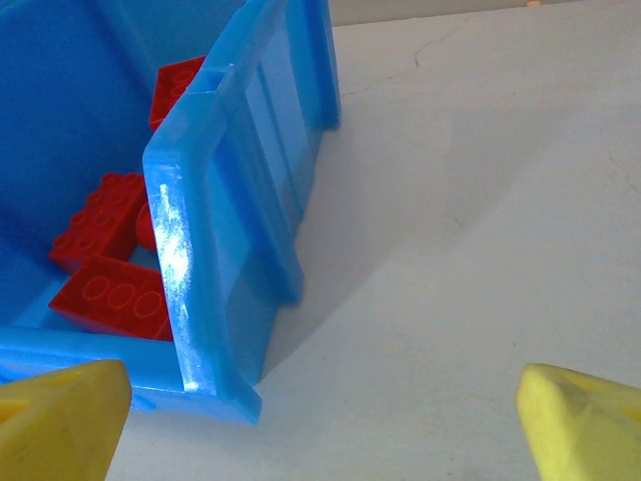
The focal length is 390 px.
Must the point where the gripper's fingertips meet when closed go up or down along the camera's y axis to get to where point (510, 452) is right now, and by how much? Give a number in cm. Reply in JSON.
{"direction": "down", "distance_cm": 4.0}

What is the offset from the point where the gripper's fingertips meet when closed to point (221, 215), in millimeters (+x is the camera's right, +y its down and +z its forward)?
(-32, -41, 31)

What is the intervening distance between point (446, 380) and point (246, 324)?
81 mm

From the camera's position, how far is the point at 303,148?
22.0 centimetres

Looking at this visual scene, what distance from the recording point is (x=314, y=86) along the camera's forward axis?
0.797 ft

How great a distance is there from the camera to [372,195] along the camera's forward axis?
0.23 meters

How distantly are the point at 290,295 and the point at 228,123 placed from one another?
0.304 feet

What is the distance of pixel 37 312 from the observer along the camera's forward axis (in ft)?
0.66

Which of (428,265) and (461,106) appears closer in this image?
(428,265)

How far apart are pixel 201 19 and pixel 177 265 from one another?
21.1 cm

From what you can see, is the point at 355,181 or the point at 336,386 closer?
the point at 336,386

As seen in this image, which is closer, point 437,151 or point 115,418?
point 115,418

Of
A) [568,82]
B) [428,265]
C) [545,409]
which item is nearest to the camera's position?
[545,409]

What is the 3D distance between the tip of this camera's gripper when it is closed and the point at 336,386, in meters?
0.07

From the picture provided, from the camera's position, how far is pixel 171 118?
0.317ft

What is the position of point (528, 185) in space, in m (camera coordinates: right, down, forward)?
(0.112, -0.029, 0.209)

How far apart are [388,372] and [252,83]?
12.5 cm

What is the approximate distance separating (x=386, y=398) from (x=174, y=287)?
9.8 centimetres

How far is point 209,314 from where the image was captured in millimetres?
102

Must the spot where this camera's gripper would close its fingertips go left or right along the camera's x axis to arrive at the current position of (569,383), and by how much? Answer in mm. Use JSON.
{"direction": "right", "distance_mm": 49}

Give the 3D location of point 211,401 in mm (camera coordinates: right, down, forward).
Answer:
(-31, 47, 115)

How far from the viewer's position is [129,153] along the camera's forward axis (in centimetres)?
26.7

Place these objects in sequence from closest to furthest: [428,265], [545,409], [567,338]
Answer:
[545,409], [567,338], [428,265]

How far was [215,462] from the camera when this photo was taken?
0.15 meters

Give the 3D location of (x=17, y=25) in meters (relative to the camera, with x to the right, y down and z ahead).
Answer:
(-0.148, -0.106, 0.192)

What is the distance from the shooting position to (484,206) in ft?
0.67

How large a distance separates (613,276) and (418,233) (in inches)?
3.38
